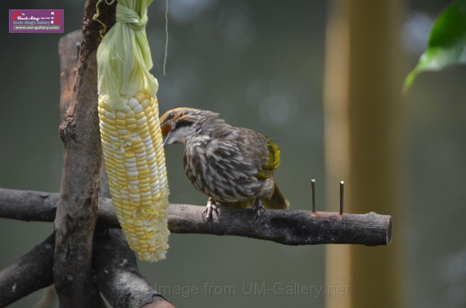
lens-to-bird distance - 75 cm
